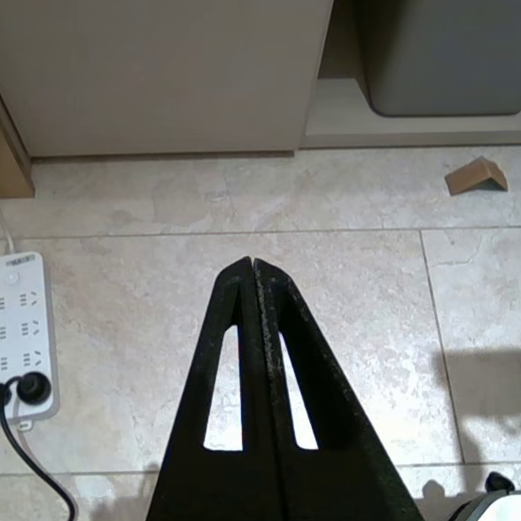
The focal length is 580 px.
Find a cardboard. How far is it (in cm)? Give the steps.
Pixel: (480, 174)
Edges: (445, 178), (503, 173)
Size in the image = √((503 − 445)² + (178 − 173)²) = 58 px
Actual size ≈ 8.0 cm
Distance = focal length × actual size / size in the image = 580 × 8.0 / 58 = 80.0 cm
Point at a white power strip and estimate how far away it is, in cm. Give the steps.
Pixel: (15, 327)
Edges: (8, 255), (23, 429)
Size in the image = √((23 − 8)² + (429 − 255)²) = 175 px
Actual size ≈ 23.3 cm
Distance = focal length × actual size / size in the image = 580 × 23.3 / 175 = 77.2 cm
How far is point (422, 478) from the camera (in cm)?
70.0
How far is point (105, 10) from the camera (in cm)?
63.0
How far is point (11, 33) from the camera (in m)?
0.652
